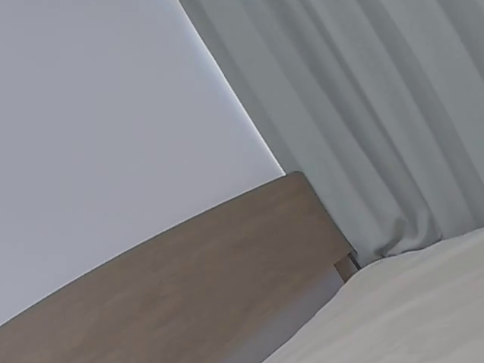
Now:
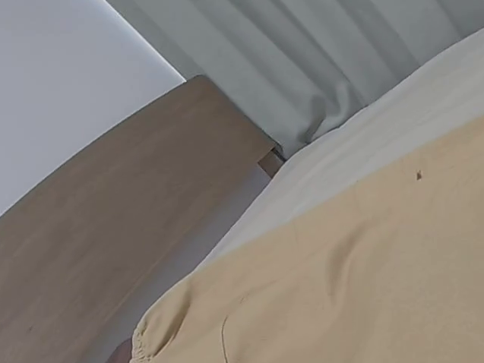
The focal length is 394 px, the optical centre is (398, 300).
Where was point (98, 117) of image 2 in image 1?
[201, 191]
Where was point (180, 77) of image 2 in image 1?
[280, 169]
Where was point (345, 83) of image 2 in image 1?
[426, 213]
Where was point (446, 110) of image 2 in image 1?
out of view
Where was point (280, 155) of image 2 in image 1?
[355, 261]
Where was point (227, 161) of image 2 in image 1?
[308, 259]
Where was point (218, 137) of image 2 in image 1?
[304, 234]
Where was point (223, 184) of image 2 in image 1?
[300, 279]
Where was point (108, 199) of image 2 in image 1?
[198, 273]
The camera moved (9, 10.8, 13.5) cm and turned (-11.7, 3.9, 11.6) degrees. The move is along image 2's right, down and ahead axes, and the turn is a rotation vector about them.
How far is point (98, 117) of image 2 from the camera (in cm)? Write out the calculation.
Same point in image 1: (201, 191)
Lens distortion: too large to triangulate
Depth by eye ≈ 98.2 cm
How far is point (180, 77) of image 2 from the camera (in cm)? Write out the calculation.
Same point in image 1: (280, 169)
Lens distortion: too large to triangulate
Depth by eye ≈ 120.6 cm
